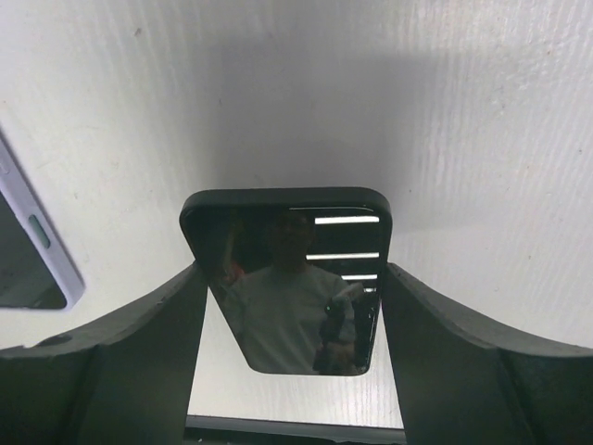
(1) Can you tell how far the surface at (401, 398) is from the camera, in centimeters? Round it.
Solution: approx. 12 cm
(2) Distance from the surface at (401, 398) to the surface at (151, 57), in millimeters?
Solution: approx. 148 mm
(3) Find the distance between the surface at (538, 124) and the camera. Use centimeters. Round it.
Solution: approx. 13 cm
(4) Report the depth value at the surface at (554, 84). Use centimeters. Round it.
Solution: approx. 12 cm
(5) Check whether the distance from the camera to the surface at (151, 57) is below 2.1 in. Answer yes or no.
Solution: no
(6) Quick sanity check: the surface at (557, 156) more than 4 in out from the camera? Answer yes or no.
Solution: yes
